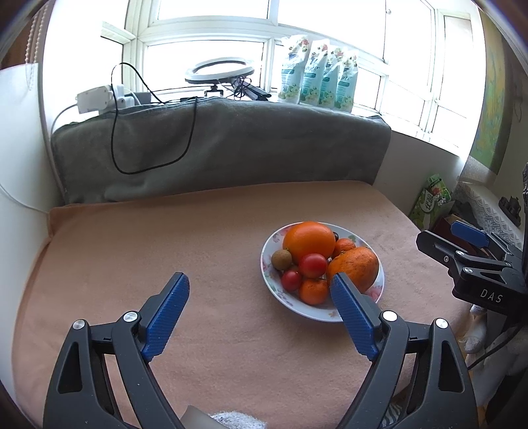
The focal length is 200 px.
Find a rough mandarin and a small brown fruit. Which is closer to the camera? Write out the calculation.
Rough mandarin: at (356, 266), depth ≈ 20.7 cm
Small brown fruit: at (281, 259), depth ≈ 24.9 cm
Depths: 20.7 < 24.9
Closer: rough mandarin
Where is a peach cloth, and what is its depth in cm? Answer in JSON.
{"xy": [165, 238], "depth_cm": 31.6}
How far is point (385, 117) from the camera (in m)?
1.193
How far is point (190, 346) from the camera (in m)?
0.185
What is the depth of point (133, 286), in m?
0.237
